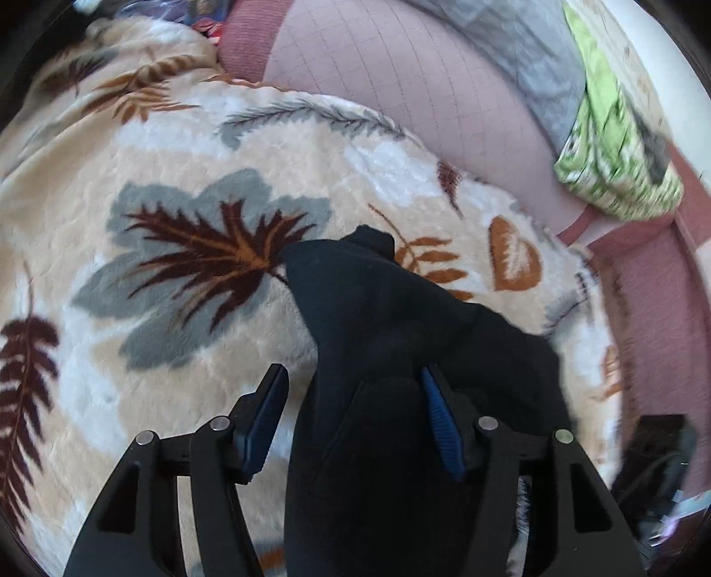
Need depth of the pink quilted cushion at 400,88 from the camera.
27.4 cm
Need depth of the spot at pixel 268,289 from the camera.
14.6 cm
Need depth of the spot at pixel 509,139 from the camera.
31.5 cm
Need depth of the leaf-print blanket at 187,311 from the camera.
12.0 cm
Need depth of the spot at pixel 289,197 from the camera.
17.7 cm
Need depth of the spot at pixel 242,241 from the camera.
15.0 cm
